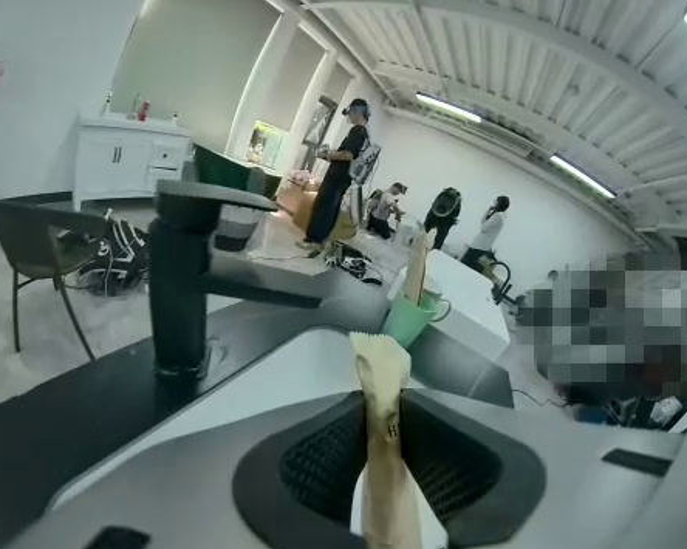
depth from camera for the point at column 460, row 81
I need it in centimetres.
264.7

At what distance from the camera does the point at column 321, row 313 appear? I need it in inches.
16.0

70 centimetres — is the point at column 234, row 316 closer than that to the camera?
yes

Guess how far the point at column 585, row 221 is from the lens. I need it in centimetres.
296.7

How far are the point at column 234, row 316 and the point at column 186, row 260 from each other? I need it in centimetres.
16.8

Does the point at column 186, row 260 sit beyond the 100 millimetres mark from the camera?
yes

